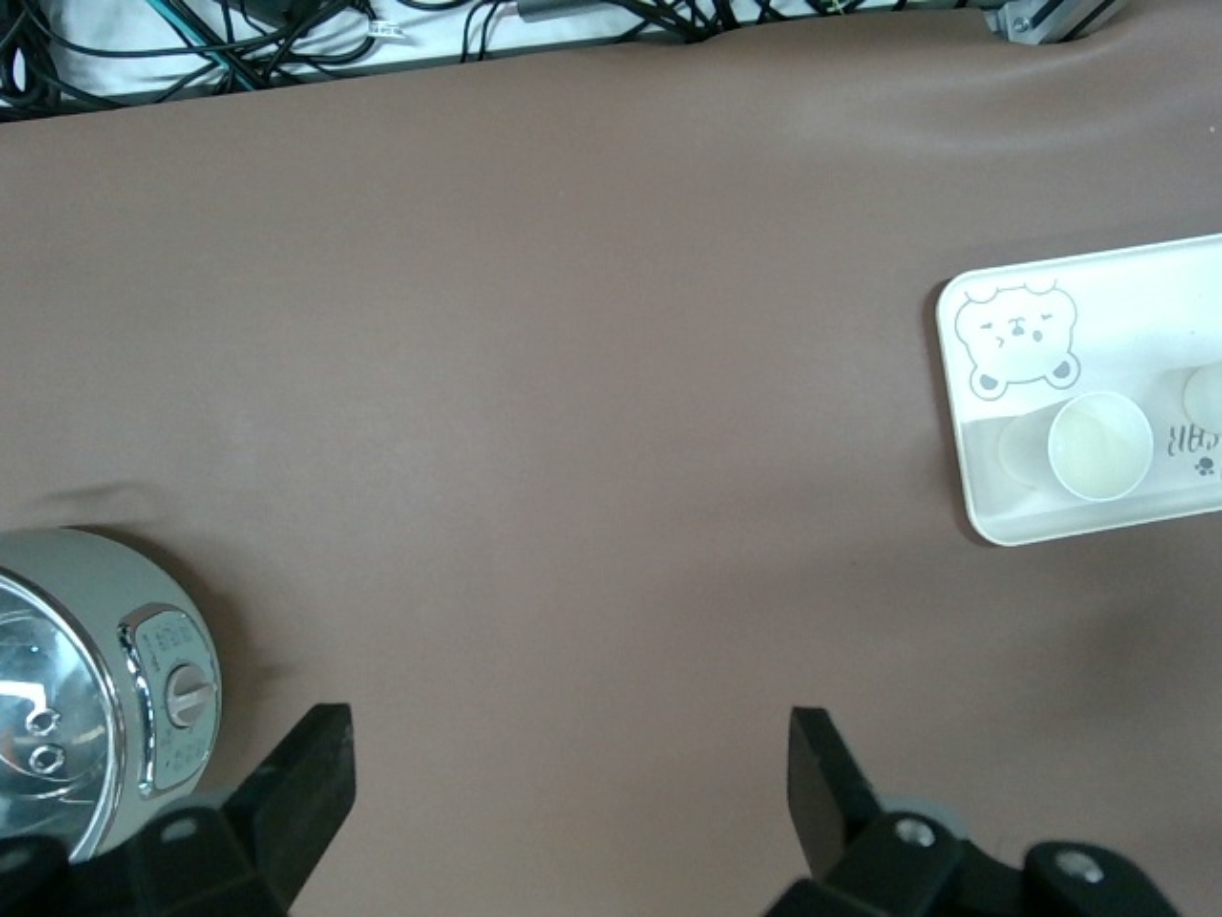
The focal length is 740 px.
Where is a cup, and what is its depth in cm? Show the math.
Location: (1089, 444)
Opposite edges: (1075, 398), (1075, 495)
Span in pixels = 495 - 398 = 97 px
Physical span ≈ 6.8 cm
Distance from the camera = focal length * physical span / span in pixels = 740 * 6.8 / 97 = 51.9 cm
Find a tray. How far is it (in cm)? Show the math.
Location: (1127, 319)
Opposite edges: (1075, 256), (1115, 526)
Span in pixels = sqrt((1115 - 1075)^2 + (526 - 256)^2) = 273 px
Physical span ≈ 22.1 cm
Distance from the camera = focal length * physical span / span in pixels = 740 * 22.1 / 273 = 59.9 cm
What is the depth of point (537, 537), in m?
0.582
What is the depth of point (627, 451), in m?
0.585
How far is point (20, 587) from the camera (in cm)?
43.3
